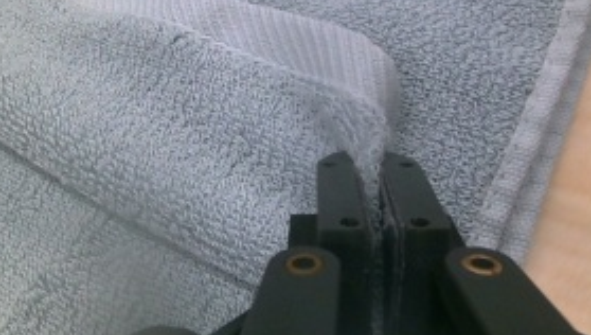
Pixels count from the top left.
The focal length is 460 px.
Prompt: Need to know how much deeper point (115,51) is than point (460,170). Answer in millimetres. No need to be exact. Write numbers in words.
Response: fifty-four millimetres

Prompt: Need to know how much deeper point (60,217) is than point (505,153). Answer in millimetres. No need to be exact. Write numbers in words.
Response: twenty-seven millimetres

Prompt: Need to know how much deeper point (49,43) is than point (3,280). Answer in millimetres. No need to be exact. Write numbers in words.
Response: fifty millimetres

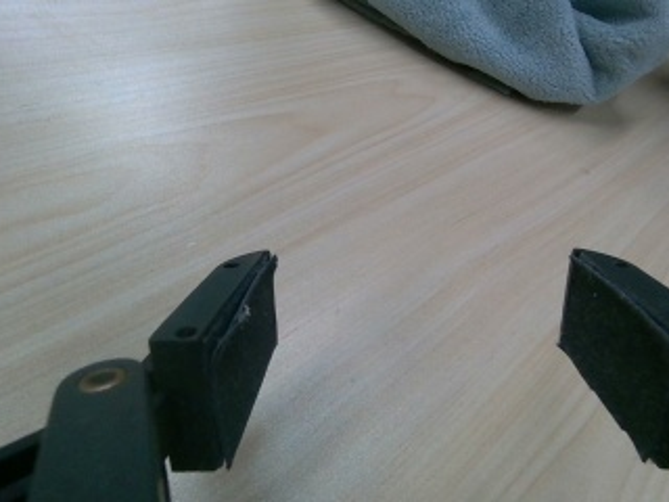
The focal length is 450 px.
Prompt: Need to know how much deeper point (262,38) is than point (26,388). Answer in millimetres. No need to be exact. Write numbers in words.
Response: one hundred thirty-five millimetres

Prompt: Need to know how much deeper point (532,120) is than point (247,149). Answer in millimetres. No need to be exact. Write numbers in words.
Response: seventy-two millimetres

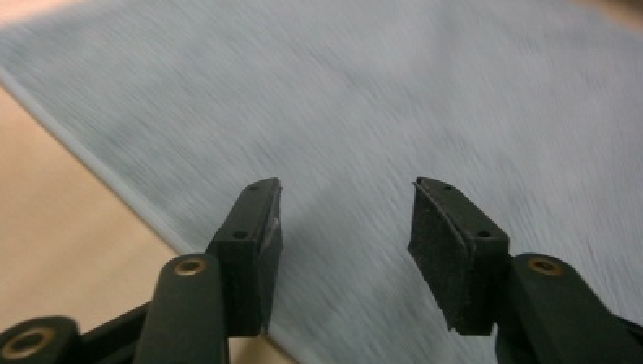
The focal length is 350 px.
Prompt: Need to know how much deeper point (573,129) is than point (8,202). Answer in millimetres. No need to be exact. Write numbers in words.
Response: ninety-five millimetres

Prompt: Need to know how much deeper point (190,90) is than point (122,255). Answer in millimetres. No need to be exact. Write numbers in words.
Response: forty-five millimetres

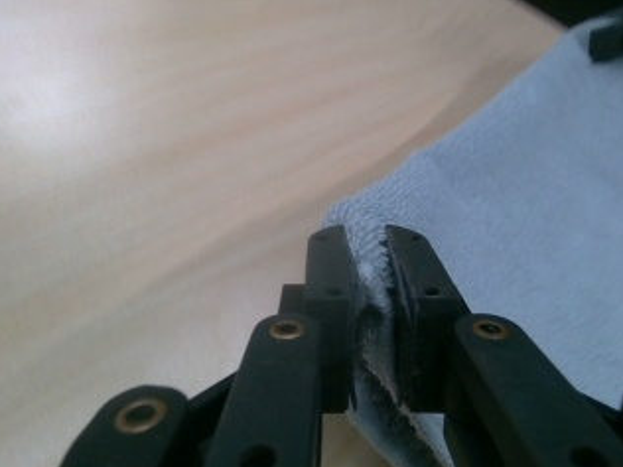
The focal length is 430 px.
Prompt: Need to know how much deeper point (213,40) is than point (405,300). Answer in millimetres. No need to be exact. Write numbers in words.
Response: one hundred seventy-eight millimetres

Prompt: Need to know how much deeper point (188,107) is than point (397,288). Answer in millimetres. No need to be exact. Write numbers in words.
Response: one hundred twenty-four millimetres

